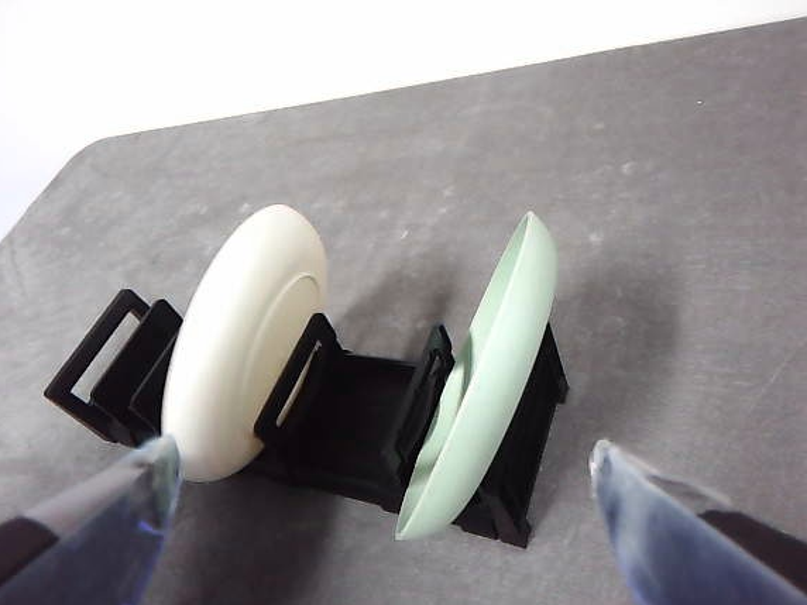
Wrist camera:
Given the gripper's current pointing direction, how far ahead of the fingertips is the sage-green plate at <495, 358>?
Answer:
0.135 m
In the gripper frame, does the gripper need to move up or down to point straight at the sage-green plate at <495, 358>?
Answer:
down
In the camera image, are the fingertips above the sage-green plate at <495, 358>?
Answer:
no
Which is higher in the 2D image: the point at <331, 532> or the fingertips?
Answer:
the fingertips
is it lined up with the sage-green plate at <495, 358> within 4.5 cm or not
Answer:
no
